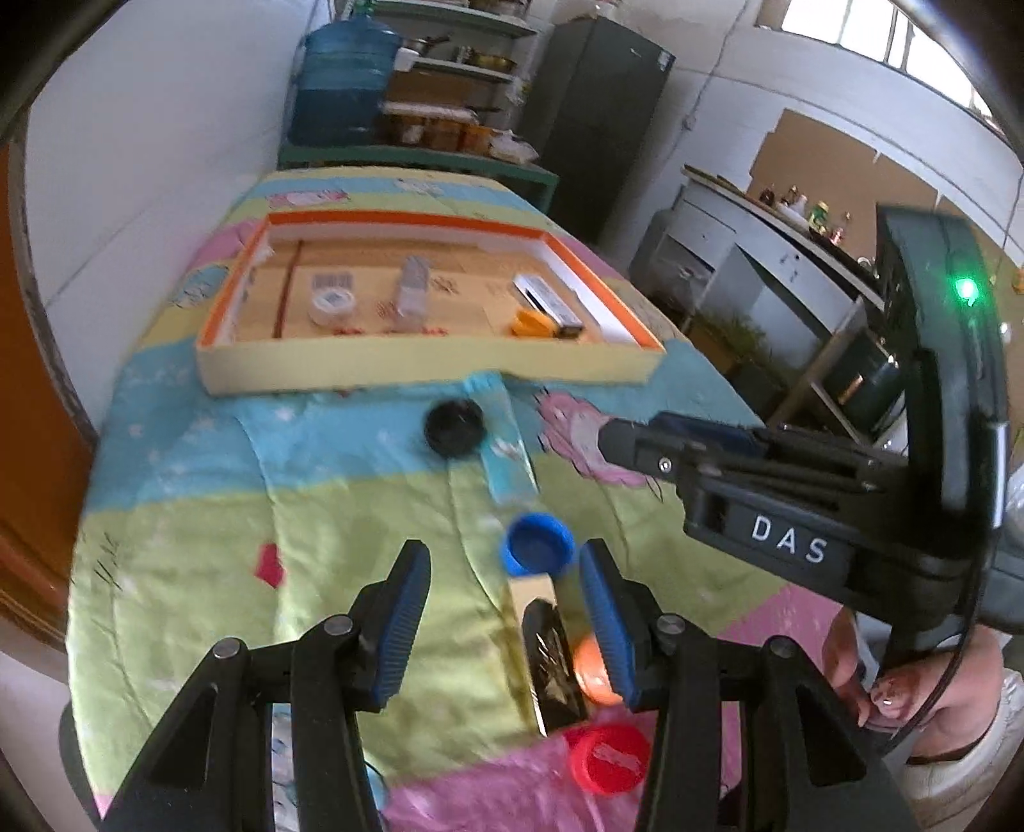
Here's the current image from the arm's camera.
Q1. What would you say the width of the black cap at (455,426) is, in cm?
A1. ~3.0 cm

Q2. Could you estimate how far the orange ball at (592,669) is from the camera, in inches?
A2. ~4.6 in

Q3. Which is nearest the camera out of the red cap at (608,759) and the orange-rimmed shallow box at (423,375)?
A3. the red cap

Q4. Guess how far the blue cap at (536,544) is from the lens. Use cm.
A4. ~16.8 cm

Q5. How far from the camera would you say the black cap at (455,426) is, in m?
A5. ~0.187 m

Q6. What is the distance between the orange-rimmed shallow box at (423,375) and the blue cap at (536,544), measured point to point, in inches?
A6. ~4.3 in

